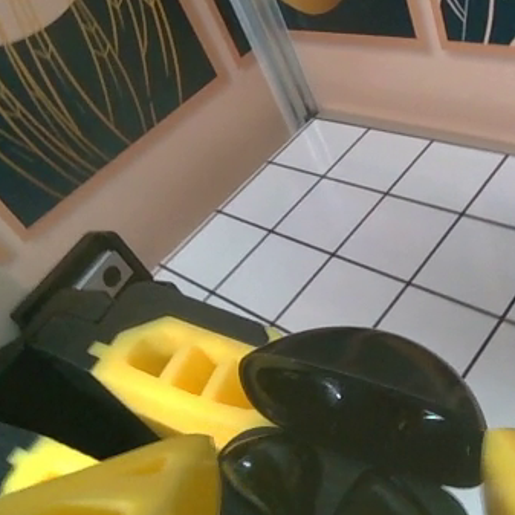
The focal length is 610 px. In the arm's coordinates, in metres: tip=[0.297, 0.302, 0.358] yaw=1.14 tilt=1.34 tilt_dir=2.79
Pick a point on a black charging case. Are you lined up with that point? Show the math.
Black charging case: pixel (332, 491)
Spot straight below the gripper: (369, 494)
Error right in the image ≈ -0.006 m
Error up in the image ≈ 0.002 m
Image right, in the arm's axes = (cos(yaw), sin(yaw)) = (cos(1.14), sin(1.14)) = (0.418, 0.909)
Image up, in the arm's axes = (-sin(yaw), cos(yaw)) = (-0.909, 0.418)
Move = error right × image right + error up × image up = -0.006 × (0.418, 0.909) + 0.002 × (-0.909, 0.418) = (-0.004, -0.005) m
New position = tip + move = (0.297, 0.302) + (-0.004, -0.005) = (0.293, 0.297) m
Distance to move = √((-0.004)² + (-0.005)²) = 0.006 m
Lined up (within 0.02 m)? 0.006 < 0.02, so yes
